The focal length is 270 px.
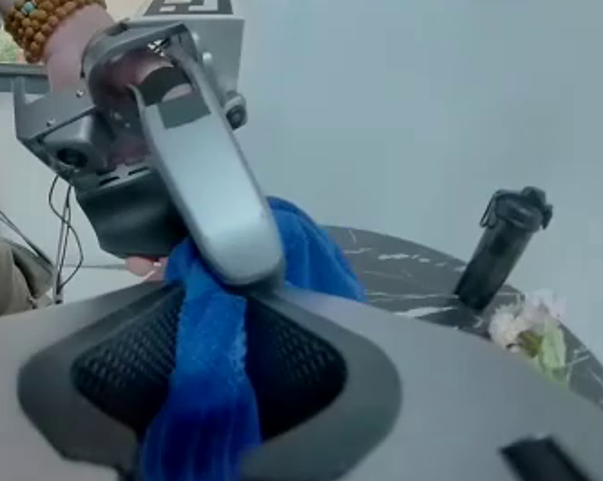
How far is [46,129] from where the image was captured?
3.36 inches

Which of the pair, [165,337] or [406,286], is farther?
[406,286]

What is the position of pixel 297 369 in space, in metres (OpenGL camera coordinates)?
(0.000, -0.041, -0.089)

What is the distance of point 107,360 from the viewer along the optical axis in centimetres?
6.3

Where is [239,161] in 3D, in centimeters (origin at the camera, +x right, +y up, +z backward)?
(-2.0, 2.7, -8.9)

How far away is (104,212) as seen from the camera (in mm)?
130

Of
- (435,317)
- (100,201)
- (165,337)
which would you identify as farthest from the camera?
(435,317)

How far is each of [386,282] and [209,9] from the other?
0.482 m

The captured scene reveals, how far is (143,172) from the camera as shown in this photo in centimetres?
13.1

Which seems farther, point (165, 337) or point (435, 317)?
point (435, 317)

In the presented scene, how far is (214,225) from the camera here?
85 millimetres

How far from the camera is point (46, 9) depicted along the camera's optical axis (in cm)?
8.0

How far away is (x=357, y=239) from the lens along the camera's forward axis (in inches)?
24.07

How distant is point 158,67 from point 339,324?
0.422 feet

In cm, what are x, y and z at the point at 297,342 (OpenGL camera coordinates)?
(0.0, -3.1, -8.7)

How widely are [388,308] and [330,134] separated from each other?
0.652 metres

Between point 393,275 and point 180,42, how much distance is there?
0.509 meters

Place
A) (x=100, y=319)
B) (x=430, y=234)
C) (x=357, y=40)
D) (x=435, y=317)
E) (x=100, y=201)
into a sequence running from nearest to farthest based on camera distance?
(x=100, y=319) < (x=100, y=201) < (x=435, y=317) < (x=357, y=40) < (x=430, y=234)

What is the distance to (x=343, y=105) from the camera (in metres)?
0.871

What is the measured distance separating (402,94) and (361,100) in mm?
198

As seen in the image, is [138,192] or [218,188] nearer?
[218,188]

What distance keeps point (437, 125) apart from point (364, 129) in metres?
0.378

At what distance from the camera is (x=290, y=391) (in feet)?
0.312
